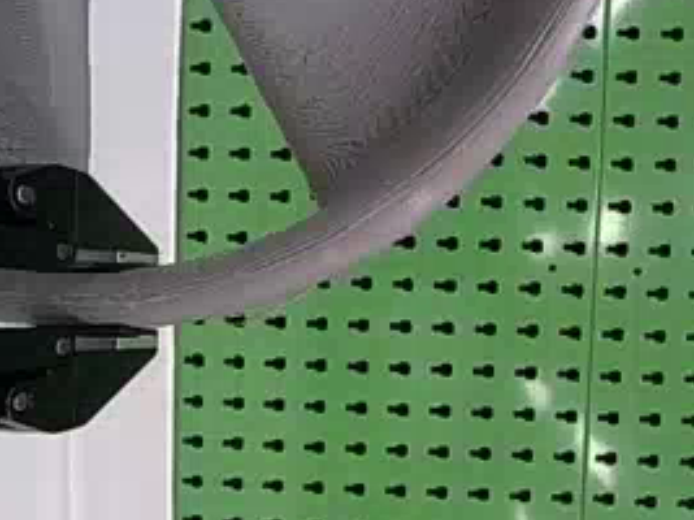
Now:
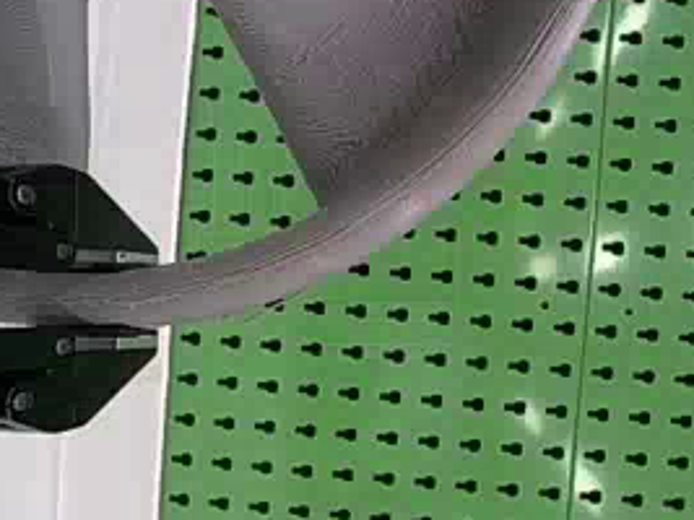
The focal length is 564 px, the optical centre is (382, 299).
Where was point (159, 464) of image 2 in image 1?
[171, 447]
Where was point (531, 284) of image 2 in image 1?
[538, 247]
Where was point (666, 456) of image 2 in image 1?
[680, 415]
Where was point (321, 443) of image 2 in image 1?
[331, 418]
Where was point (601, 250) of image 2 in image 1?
[608, 210]
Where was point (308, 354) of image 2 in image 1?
[313, 329]
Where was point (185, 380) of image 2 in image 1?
[192, 362]
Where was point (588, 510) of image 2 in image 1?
[604, 473]
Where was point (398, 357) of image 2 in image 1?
[405, 328]
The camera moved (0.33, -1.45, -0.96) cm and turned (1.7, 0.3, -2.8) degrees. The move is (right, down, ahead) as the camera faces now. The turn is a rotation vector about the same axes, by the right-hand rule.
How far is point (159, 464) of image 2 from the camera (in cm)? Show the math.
In image 1: (171, 447)
Lens distortion: small
Without the rotation = (171, 447) rotated by (-1.7, -0.3, 2.8) degrees = (158, 455)
Disparity in y = 455 - 464 = -9 px, too small to triangulate
Estimated depth: about 67.7 cm
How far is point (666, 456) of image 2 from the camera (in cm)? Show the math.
In image 1: (680, 415)
Lens distortion: small
Without the rotation = (680, 415) rotated by (-1.7, -0.3, 2.8) degrees = (672, 447)
Disparity in y = 447 - 456 = -9 px, too small to triangulate
Estimated depth: about 66.3 cm
